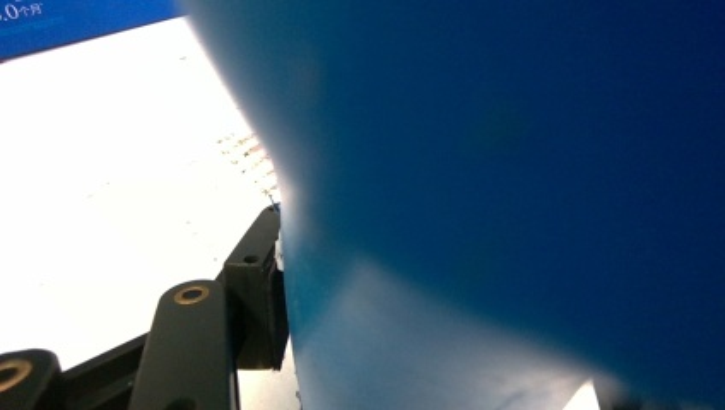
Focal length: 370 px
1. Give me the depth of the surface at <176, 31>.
Roughly 33.2cm
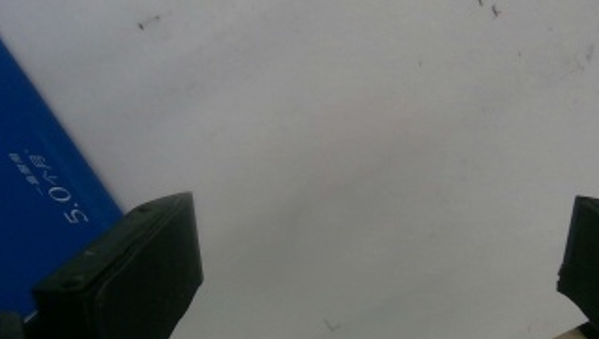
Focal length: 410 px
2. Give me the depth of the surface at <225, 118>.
Roughly 19.0cm
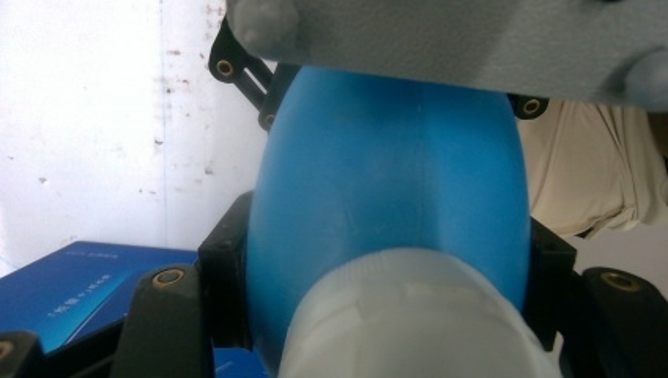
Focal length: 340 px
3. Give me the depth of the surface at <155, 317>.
Roughly 6.0cm
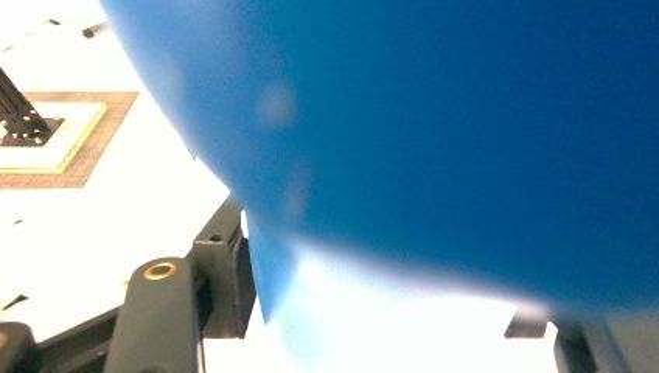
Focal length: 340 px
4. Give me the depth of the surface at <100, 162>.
Roughly 61.7cm
